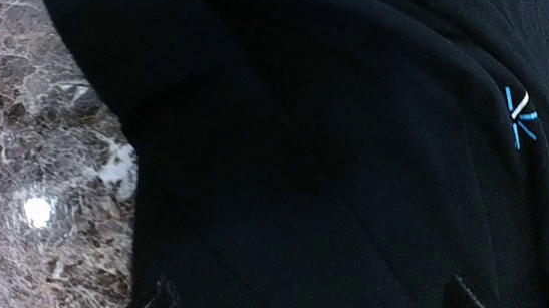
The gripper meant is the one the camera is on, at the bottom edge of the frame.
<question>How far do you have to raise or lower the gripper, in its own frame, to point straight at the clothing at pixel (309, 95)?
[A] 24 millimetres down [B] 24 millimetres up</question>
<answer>[B]</answer>
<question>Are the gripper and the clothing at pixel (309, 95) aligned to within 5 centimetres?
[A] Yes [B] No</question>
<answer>[A]</answer>
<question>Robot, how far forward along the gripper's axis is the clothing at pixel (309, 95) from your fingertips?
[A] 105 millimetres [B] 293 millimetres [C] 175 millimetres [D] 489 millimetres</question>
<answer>[A]</answer>
